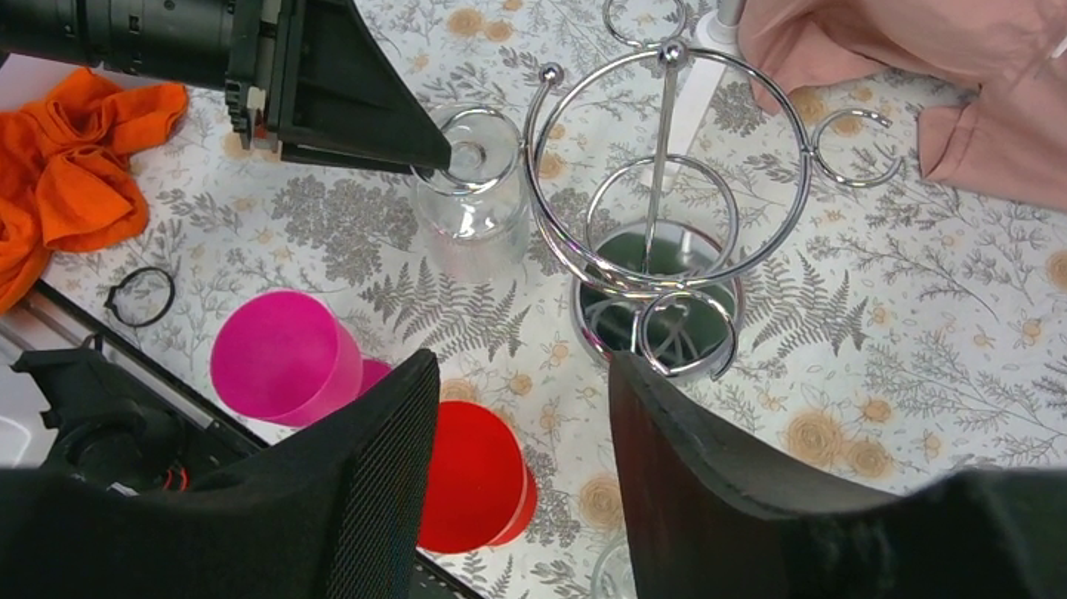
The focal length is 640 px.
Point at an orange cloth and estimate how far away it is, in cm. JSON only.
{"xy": [48, 151], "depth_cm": 62.6}
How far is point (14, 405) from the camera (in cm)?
39.5
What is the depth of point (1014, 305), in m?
0.524
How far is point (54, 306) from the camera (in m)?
0.618
